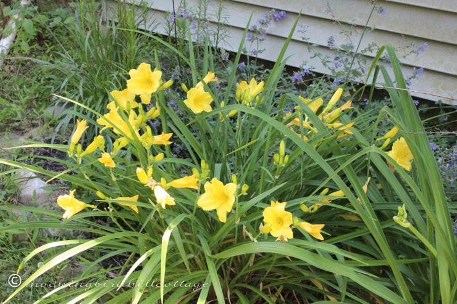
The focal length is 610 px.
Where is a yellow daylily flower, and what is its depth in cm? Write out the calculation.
Position in the image: (218, 198)
Opposite edges: (218, 180), (219, 220)
Span in the image = √((219 - 218)² + (220 - 180)²) = 40 px
Physical span ≈ 6.6 cm
Distance from the camera = focal length × physical span / span in the image = 610 × 6.6 / 40 = 100.7 cm
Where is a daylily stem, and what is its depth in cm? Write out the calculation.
Position in the image: (423, 240)
Opposite edges: (409, 225), (436, 256)
Span in the image = √((436 - 409)² + (256 - 225)²) = 41 px
Physical span ≈ 6.5 cm
Distance from the camera = focal length × physical span / span in the image = 610 × 6.5 / 41 = 96.7 cm
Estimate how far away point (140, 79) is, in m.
1.109
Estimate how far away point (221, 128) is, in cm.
127.7
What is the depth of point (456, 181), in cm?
149.5
